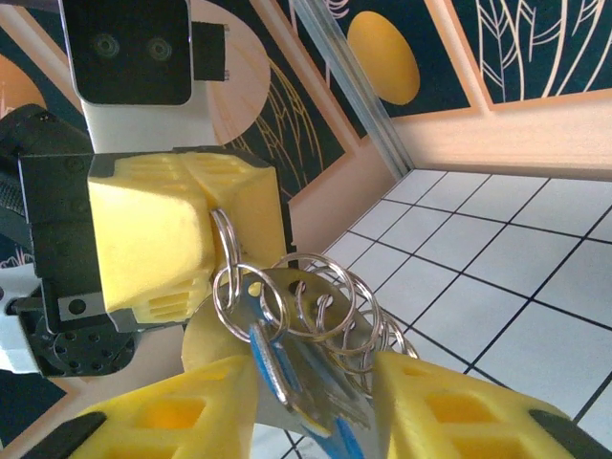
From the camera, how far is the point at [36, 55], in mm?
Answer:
Estimated at 567 mm.
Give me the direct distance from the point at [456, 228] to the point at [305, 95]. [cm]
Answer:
39.1 cm
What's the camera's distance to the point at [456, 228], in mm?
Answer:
572 mm, roughly.
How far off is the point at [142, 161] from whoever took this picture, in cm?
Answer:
11.7 cm or so.
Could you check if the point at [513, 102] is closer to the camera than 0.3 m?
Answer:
no
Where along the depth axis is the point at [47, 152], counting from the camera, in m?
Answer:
0.199 m.
